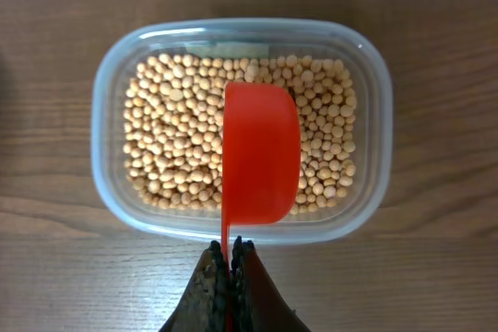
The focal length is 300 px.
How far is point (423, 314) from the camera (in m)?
0.22
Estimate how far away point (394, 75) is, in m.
0.22
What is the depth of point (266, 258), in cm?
23.1
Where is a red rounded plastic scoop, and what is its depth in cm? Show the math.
Location: (261, 119)
Endpoints: (223, 169), (299, 170)
Apparent size = √((299 − 223)² + (170 − 169)²) = 76 px
Physical size ≈ 2.6 cm
Depth = focal length × physical size / apparent size = 300 × 2.6 / 76 = 10.3 cm
